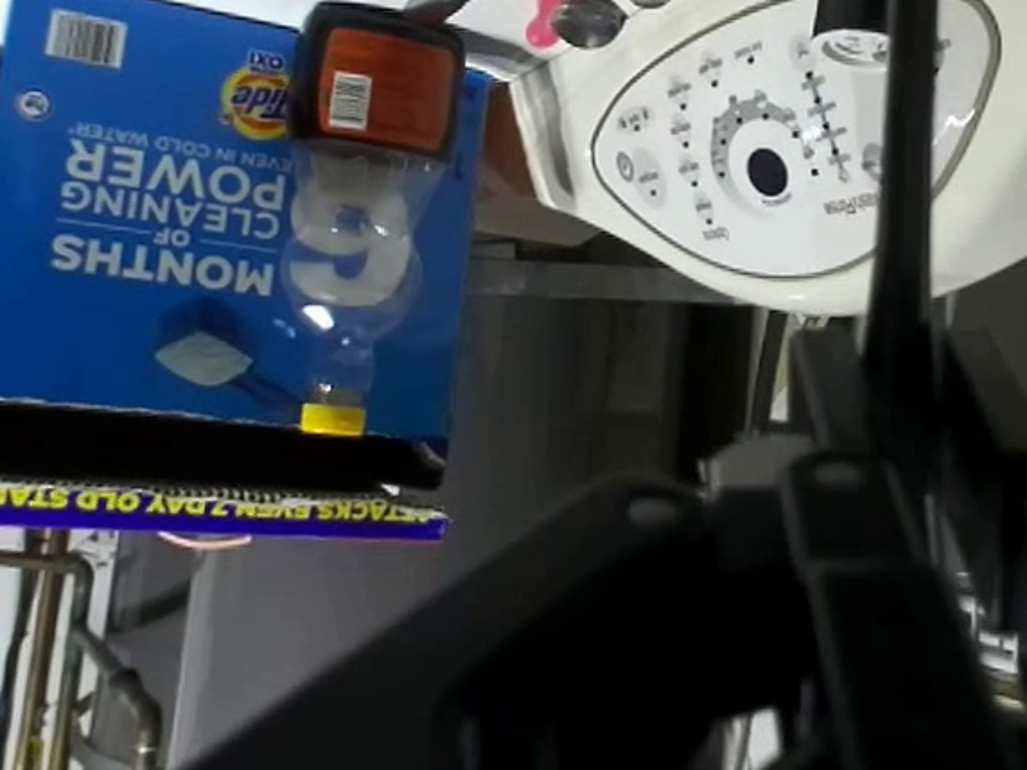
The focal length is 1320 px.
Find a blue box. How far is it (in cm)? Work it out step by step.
Location: (135, 350)
Edge pixels: (184, 531), (233, 19)
Size in the image = √((233 − 184)² + (531 − 19)²) = 514 px
Real size ≈ 31.1 cm
Depth = focal length × real size ÷ size in the image = 1320 × 31.1 ÷ 514 = 79.9 cm
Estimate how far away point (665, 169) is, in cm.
75.0
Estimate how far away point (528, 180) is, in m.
0.94
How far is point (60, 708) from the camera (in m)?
1.88
